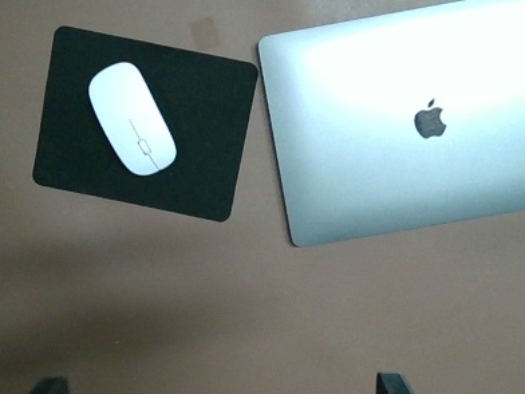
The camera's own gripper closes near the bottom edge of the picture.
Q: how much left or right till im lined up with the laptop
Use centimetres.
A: Right: 18.2 cm.
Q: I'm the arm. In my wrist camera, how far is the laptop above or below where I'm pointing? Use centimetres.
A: Up: 10.6 cm.
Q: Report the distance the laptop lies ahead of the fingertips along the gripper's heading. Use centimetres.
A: 35.4 cm.
